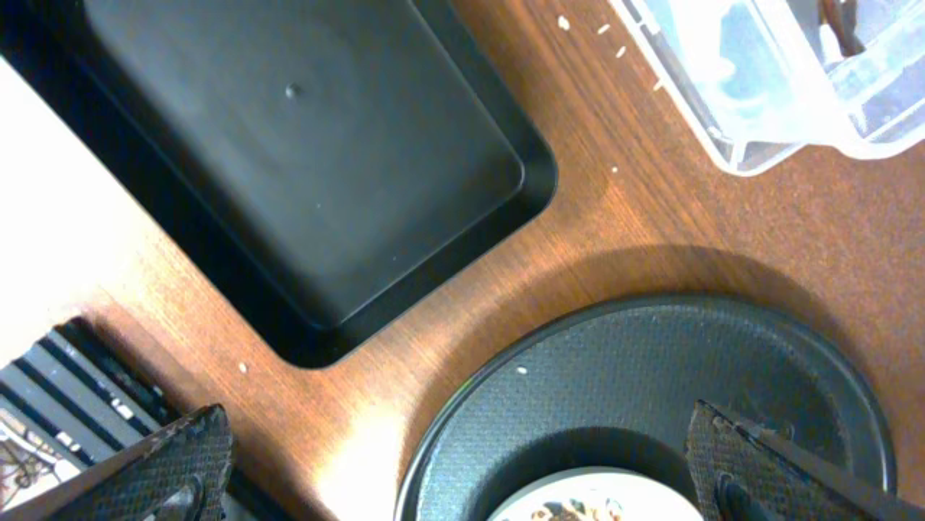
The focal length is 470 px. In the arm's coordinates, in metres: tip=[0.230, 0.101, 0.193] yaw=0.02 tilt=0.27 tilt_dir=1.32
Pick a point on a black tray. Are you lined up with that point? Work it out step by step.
Black tray: at (310, 129)
Spot straight below the gripper: (438, 252)
Gap right in the picture ≈ -0.077 m
Gap up in the picture ≈ 0.074 m
Picture right, in the arm's axes = (cos(yaw), sin(yaw)) = (cos(0.02), sin(0.02)) = (1.000, 0.020)
Picture up, in the arm's axes = (-sin(yaw), cos(yaw)) = (-0.020, 1.000)
Move = gap right × picture right + gap up × picture up = -0.077 × (1.000, 0.020) + 0.074 × (-0.020, 1.000) = (-0.078, 0.072) m
New position = tip + move = (0.230, 0.101) + (-0.078, 0.072) = (0.152, 0.173) m
Distance to move = √((-0.078)² + 0.072²) = 0.106 m
Lined up (within 0.02 m)? 0.106 ≥ 0.02, so no
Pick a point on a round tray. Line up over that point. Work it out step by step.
Round tray: at (575, 403)
Spot straight below the gripper: (438, 252)
Gap right in the picture ≈ 0.096 m
Gap up in the picture ≈ -0.108 m
Picture right, in the arm's axes = (cos(yaw), sin(yaw)) = (cos(0.02), sin(0.02)) = (1.000, 0.020)
Picture up, in the arm's axes = (-sin(yaw), cos(yaw)) = (-0.020, 1.000)
Move = gap right × picture right + gap up × picture up = 0.096 × (1.000, 0.020) + (-0.108) × (-0.020, 1.000) = (0.098, -0.106) m
New position = tip + move = (0.230, 0.101) + (0.098, -0.106) = (0.328, -0.005) m
Distance to move = √(0.098² + (-0.106)²) = 0.144 m
Lined up before moving (within 0.02 m)? 0.144 ≥ 0.02, so no
